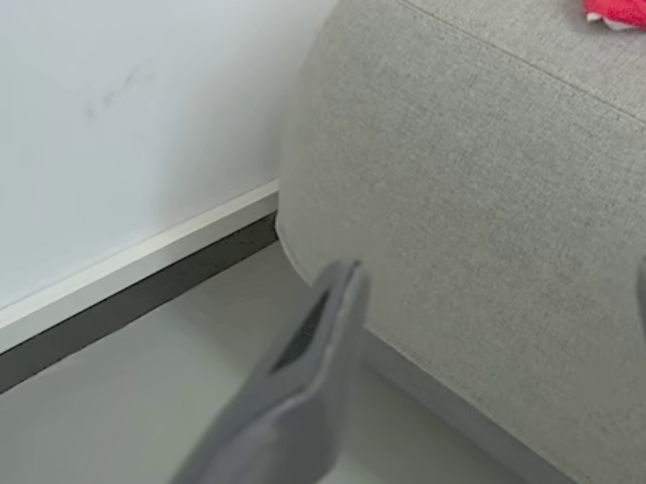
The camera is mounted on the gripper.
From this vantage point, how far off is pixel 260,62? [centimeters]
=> 56.9 centimeters.
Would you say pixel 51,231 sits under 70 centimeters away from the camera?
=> Yes.
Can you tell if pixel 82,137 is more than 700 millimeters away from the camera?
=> No.
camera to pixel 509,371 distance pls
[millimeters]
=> 388 millimeters.
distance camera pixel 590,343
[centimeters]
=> 33.8 centimeters.
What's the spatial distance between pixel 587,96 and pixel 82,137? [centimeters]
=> 33.4 centimeters.
